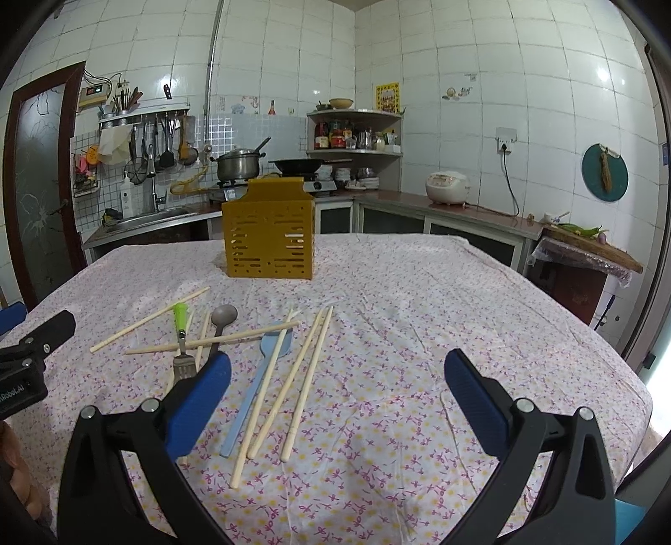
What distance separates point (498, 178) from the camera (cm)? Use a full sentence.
The range from the camera to point (498, 178) is 136 cm.
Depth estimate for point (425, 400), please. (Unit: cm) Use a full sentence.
The range from the camera to point (425, 400) is 20 cm.
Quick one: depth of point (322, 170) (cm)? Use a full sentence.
The picture puts point (322, 170) at a depth of 179 cm.
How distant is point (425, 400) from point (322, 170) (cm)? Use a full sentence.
A string stretched from point (322, 170) to point (425, 400) would measure 183 cm.
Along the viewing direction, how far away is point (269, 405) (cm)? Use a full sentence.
The distance from the camera to point (269, 405) comes out to 20 cm.
